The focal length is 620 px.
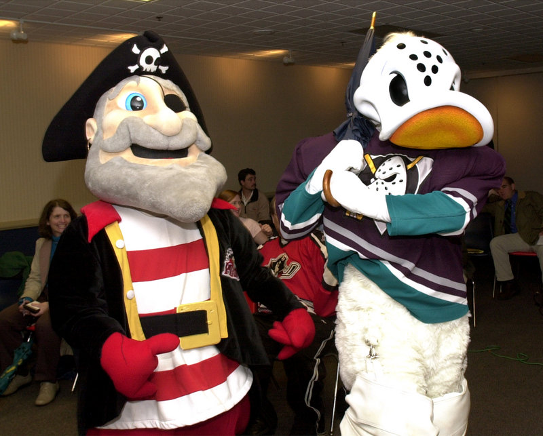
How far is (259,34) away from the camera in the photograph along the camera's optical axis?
7.15 m

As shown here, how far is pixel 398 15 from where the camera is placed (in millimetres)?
6348

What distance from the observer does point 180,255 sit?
1.86 meters

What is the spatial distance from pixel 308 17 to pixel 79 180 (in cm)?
327

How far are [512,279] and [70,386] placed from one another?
14.3ft

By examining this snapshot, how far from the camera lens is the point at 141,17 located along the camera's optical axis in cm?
593

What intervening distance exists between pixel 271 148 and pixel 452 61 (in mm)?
7878

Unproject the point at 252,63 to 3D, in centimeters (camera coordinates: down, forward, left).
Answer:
(-232, 928, 29)

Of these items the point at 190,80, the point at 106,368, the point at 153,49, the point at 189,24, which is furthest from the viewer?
the point at 190,80

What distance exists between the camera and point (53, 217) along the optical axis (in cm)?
438

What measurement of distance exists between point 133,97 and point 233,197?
327 centimetres

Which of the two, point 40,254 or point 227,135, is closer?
point 40,254

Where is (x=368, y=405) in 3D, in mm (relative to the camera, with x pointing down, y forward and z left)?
(514, 1691, -265)

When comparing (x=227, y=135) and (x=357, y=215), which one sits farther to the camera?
(x=227, y=135)

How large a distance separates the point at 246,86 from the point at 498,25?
3.68m

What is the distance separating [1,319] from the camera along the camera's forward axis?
13.5ft

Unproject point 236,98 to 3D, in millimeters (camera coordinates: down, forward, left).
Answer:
(-1748, 9047, 511)

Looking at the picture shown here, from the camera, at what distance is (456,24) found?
6.91 meters

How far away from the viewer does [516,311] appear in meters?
5.74

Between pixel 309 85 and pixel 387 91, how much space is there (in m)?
8.86

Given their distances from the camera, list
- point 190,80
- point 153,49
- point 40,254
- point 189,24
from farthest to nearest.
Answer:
point 190,80, point 189,24, point 40,254, point 153,49

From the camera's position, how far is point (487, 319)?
5.48m

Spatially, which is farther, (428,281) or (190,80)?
(190,80)
